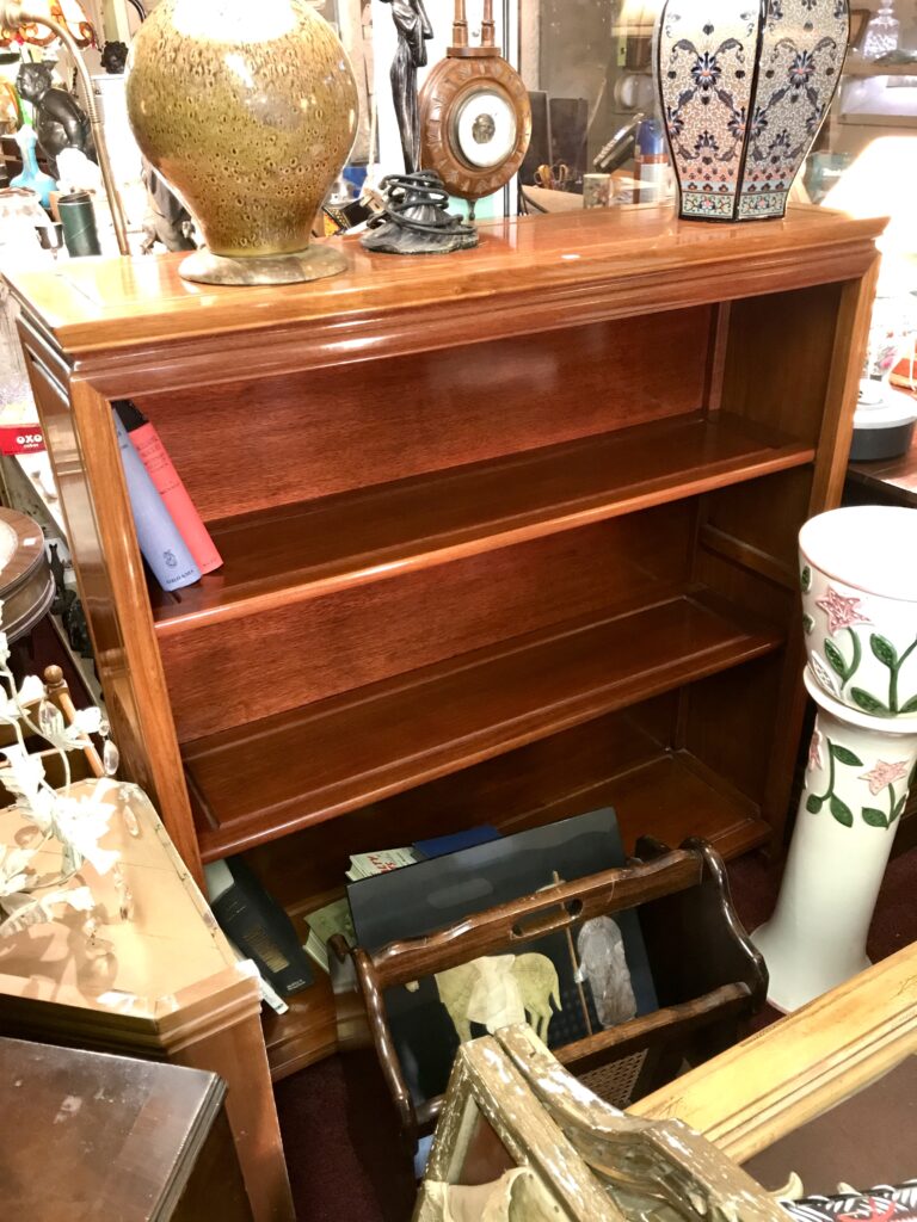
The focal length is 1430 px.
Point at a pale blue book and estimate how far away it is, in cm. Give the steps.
Location: (154, 520)
Opposite edges: (111, 413), (182, 587)
Size in the image = √((182 − 111)² + (587 − 413)²) = 188 px
Physical size ≈ 21.2 cm
Distance from the camera = focal length × physical size ÷ size in the image = 1430 × 21.2 ÷ 188 = 161.3 cm
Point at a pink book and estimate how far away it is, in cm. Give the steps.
Location: (170, 487)
Opposite edges: (122, 400), (213, 569)
Size in the image = √((213 − 122)² + (569 − 400)²) = 192 px
Physical size ≈ 21.8 cm
Distance from the camera = focal length × physical size ÷ size in the image = 1430 × 21.8 ÷ 192 = 162.4 cm
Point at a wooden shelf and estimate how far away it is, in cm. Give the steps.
Location: (469, 514)
Opposite edges: (157, 593), (807, 446)
Size in the image = √((807 − 157)² + (593 − 446)²) = 666 px
Physical size ≈ 86.2 cm
Distance from the camera = focal length × physical size ÷ size in the image = 1430 × 86.2 ÷ 666 = 185.1 cm
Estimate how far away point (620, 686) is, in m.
2.061
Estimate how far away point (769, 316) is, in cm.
206.1
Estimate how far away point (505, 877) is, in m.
1.930
